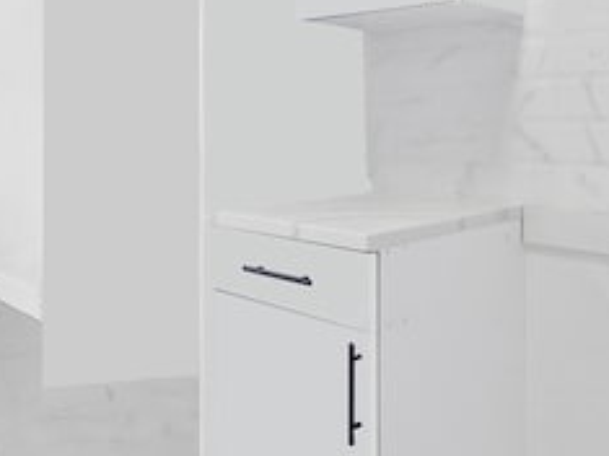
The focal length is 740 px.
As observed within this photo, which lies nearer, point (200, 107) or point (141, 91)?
point (200, 107)

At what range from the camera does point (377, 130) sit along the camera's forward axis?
215 centimetres

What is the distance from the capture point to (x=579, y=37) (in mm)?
1767

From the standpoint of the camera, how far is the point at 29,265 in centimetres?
411

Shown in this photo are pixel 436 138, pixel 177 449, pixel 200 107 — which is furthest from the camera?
pixel 177 449

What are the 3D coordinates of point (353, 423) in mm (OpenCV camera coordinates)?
(80, 346, 1463)

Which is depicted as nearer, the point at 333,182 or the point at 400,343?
the point at 400,343

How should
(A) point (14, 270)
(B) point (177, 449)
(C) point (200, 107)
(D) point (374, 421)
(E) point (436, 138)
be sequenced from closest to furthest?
(D) point (374, 421)
(C) point (200, 107)
(E) point (436, 138)
(B) point (177, 449)
(A) point (14, 270)

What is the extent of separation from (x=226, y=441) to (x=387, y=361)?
479 millimetres

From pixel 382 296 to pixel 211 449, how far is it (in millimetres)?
620

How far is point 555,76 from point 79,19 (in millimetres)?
1739

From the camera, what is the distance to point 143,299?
9.91 feet

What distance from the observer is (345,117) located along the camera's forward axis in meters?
2.13

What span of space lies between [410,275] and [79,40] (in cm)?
179

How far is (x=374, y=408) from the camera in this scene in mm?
1434

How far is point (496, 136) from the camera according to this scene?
1937 millimetres

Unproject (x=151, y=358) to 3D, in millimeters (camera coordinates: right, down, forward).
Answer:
(-636, 518, 3104)

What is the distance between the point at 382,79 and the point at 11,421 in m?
1.79

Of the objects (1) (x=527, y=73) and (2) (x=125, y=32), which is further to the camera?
(2) (x=125, y=32)

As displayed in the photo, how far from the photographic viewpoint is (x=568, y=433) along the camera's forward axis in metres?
1.90

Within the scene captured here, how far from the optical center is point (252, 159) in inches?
72.6

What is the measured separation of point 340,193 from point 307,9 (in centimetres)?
57

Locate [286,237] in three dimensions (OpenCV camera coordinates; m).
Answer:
(-0.04, 0.01, 1.52)
